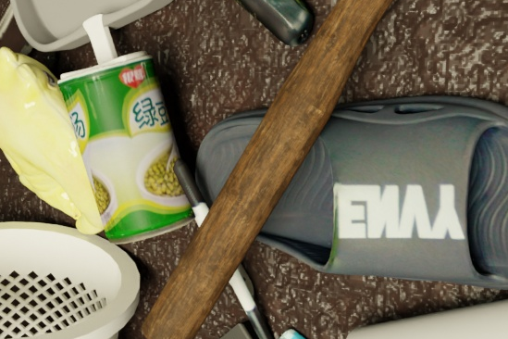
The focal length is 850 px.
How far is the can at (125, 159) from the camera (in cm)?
59.2
